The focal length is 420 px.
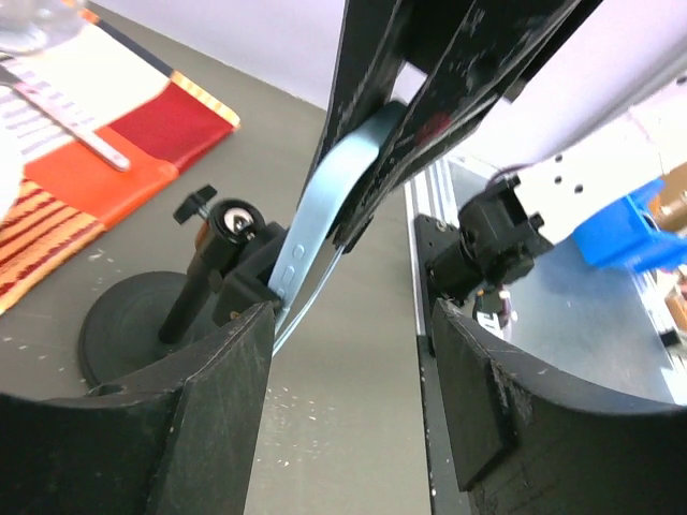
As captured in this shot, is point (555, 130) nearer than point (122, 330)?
No

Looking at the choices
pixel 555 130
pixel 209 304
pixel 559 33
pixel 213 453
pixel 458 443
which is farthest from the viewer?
pixel 555 130

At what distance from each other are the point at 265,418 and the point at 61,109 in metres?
0.33

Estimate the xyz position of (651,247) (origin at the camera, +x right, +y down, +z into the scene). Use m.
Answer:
(0.493, -0.018, 0.678)

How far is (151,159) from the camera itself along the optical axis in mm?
397

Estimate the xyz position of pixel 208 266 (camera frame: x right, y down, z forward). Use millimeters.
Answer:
(-68, 4, 203)

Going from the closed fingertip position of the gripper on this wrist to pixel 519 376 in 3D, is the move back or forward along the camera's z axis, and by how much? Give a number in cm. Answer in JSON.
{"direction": "back", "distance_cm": 6.8}

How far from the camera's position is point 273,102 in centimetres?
54.4

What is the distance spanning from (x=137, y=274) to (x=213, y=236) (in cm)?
18.7

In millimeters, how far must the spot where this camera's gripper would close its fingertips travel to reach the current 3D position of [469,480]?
65

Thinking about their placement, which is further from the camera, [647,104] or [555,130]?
[555,130]

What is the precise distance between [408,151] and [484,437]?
0.08 m

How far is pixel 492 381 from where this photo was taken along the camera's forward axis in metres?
0.09

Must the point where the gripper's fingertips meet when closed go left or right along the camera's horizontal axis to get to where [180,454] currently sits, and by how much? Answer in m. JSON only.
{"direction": "left", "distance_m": 0.030}

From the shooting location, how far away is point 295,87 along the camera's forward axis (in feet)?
1.89

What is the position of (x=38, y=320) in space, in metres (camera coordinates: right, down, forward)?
(-0.216, 0.043, 0.288)

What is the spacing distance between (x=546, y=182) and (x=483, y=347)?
32.5 centimetres

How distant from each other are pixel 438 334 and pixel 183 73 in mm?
481

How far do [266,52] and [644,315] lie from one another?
2.443ft

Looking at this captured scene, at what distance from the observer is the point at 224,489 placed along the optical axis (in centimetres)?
9.6

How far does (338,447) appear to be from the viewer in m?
0.34

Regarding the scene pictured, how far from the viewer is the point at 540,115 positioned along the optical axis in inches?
26.63

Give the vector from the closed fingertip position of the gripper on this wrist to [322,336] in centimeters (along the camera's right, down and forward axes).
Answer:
(-2.6, 5.4, 24.5)

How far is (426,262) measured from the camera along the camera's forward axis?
50.6 cm

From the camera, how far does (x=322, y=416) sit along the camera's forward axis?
0.35m

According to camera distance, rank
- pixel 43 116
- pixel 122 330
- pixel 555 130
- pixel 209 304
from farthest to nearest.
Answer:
1. pixel 555 130
2. pixel 43 116
3. pixel 209 304
4. pixel 122 330
